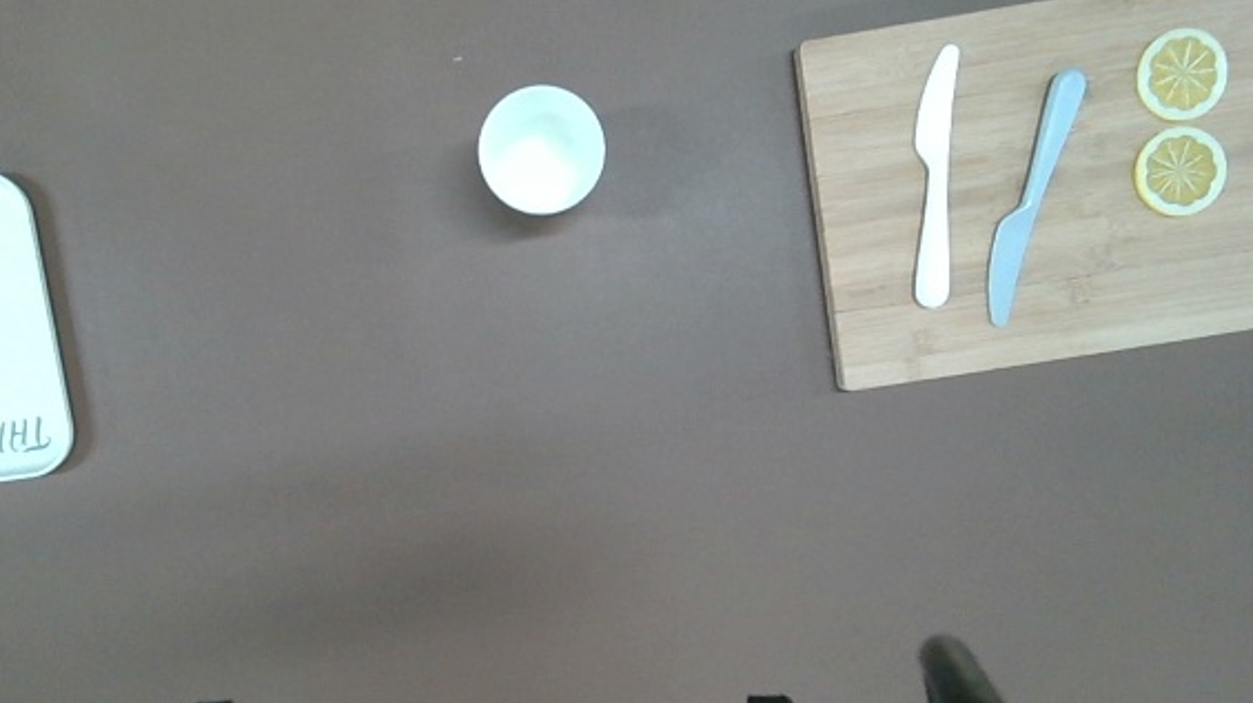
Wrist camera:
For a two-finger grasp, how wide is the white cup? Use millimeters. Roughly is fine.
~77 mm.
What depth does the camera see the white cup at? Use millimeters. Roughly is fine.
~549 mm.
